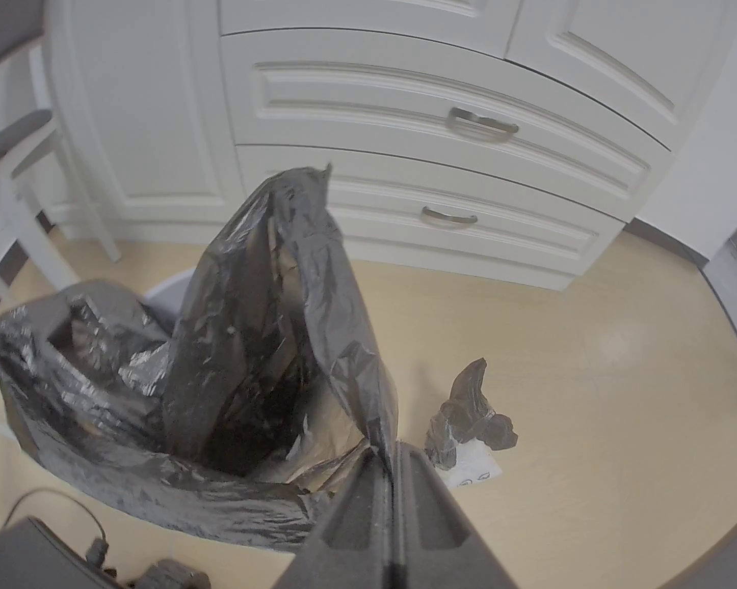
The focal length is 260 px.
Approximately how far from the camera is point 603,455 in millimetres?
358

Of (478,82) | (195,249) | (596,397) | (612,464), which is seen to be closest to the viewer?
(478,82)

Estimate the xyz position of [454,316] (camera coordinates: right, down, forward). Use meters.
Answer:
(0.184, 0.046, 0.542)

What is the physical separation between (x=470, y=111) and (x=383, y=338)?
1.352 feet

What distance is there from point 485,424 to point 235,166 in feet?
1.860

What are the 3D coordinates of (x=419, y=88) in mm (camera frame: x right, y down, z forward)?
(68, -293, 317)

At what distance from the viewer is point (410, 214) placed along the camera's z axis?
0.494 metres

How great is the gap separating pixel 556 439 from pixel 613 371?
0.942 feet

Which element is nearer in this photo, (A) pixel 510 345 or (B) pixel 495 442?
(B) pixel 495 442

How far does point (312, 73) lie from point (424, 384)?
0.525 metres

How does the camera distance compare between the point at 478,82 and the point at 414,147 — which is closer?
the point at 478,82

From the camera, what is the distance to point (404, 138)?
37.9 centimetres

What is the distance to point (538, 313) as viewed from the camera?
0.572 m

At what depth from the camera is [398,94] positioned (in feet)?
1.074

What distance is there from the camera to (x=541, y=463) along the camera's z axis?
0.357 m

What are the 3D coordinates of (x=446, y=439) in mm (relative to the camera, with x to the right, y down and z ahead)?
(97, 183, 296)

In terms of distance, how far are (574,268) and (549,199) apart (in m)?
0.238

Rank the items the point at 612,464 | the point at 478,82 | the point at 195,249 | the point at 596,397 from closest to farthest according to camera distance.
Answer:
the point at 478,82 → the point at 612,464 → the point at 596,397 → the point at 195,249

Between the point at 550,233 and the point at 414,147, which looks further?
the point at 550,233

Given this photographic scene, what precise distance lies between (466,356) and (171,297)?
0.482 metres

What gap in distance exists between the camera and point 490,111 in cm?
32.4

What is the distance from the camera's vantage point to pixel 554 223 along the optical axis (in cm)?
45.6

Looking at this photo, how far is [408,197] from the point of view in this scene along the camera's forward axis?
0.465 metres
